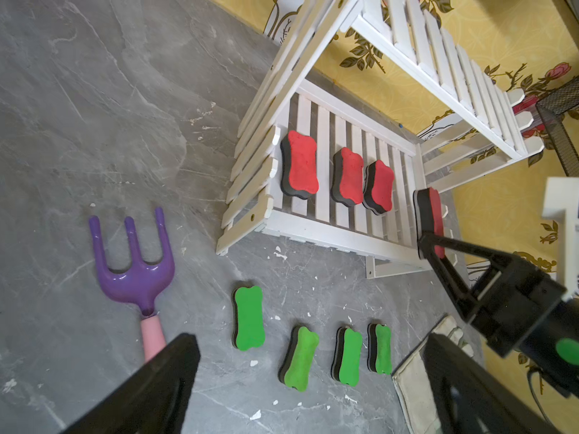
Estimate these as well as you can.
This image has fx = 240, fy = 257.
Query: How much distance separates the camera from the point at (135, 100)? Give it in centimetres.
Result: About 35.3 centimetres
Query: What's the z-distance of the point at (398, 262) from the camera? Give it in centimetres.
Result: About 31.9 centimetres
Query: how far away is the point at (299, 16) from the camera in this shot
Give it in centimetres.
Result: About 25.3 centimetres
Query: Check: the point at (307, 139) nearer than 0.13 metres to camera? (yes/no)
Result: No
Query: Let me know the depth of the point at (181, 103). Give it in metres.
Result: About 0.385 metres
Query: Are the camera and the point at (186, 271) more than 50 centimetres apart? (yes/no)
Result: No
